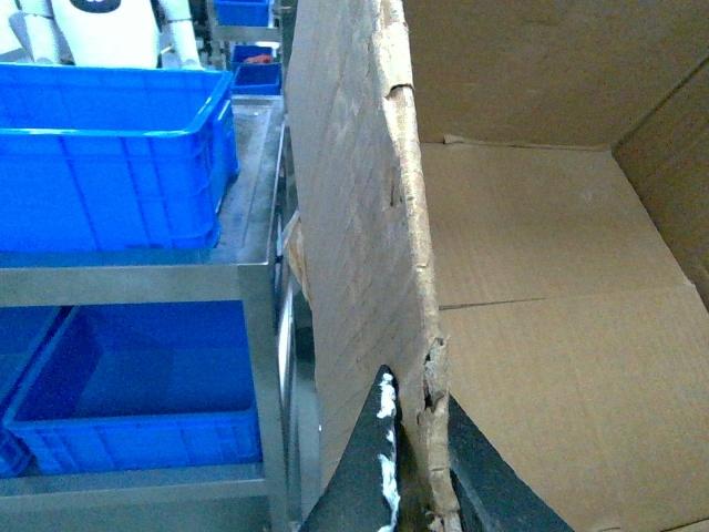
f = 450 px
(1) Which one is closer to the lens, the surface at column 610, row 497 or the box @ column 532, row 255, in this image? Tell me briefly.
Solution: The surface at column 610, row 497 is closer to the camera.
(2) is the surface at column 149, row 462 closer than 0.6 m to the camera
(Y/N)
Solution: N
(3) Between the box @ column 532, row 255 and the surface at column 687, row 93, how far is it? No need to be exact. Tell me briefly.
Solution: It comes to 0.17 m.
